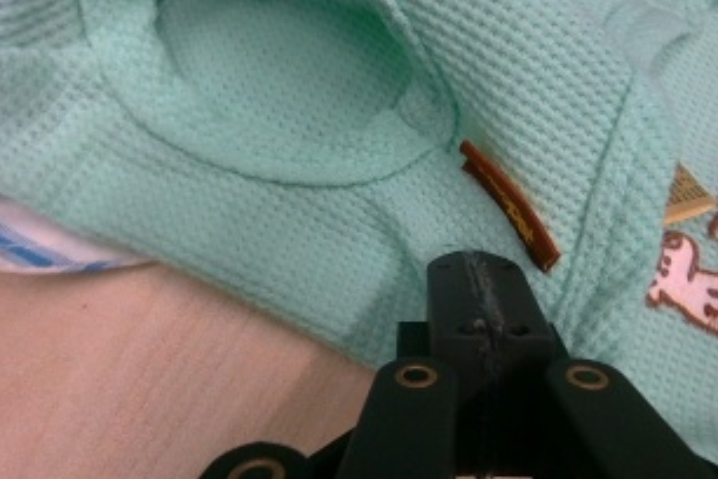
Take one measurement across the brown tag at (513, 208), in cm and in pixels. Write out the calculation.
True size ≈ 3.0 cm
Edges: (463, 141), (553, 261)
Size in the image = √((553 - 463)² + (261 - 141)²) = 150 px
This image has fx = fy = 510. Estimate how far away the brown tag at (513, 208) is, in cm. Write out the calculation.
Depth = focal length · true size / size in the image = 510 · 3.0 / 150 = 10.2 cm
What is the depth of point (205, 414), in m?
0.104
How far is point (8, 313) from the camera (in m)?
0.105
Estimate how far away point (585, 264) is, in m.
0.098
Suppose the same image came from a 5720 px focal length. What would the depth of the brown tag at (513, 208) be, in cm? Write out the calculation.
Depth = focal length · true size / size in the image = 5720 · 3.0 / 150 = 114.4 cm
